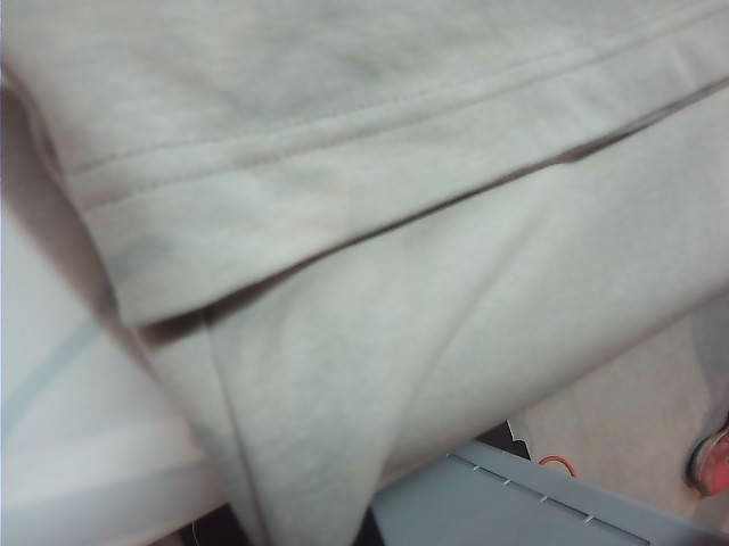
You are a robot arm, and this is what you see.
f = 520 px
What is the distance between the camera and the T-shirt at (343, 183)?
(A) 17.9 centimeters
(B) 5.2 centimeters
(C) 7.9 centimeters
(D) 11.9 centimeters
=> D
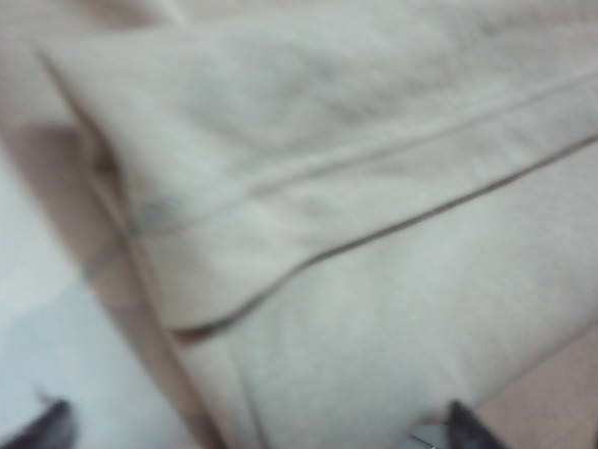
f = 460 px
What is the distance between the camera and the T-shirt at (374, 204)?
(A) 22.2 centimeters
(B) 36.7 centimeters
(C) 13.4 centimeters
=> C
